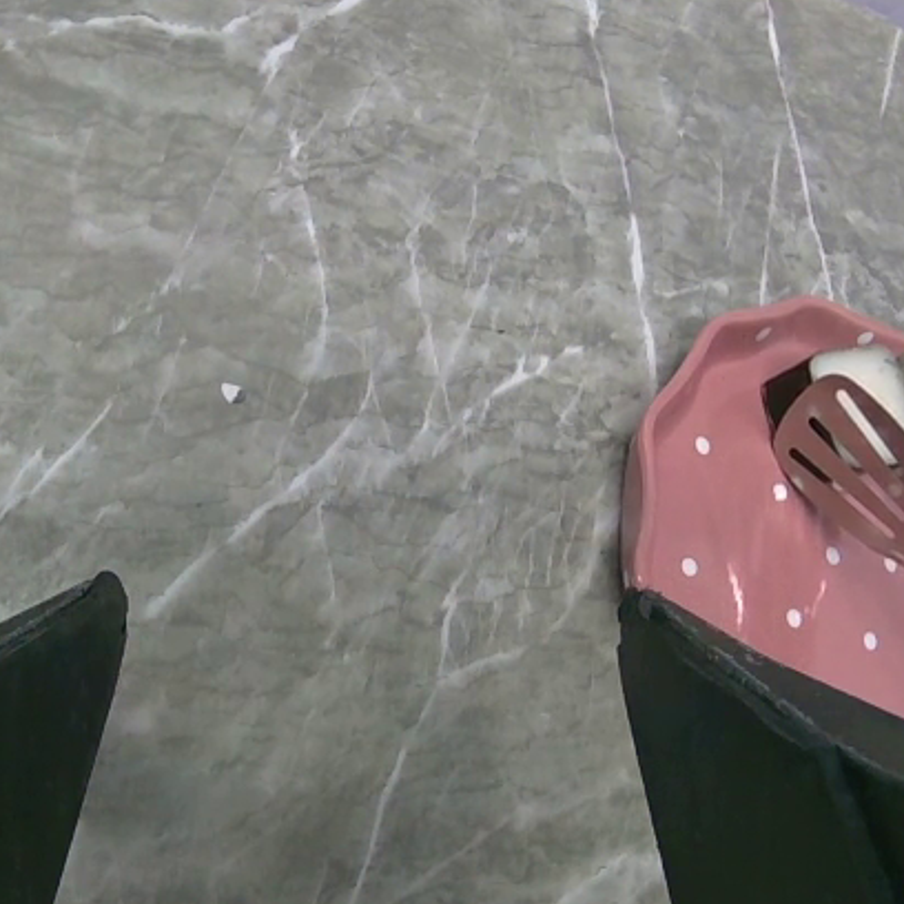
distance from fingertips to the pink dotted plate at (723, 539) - 18.0 centimeters
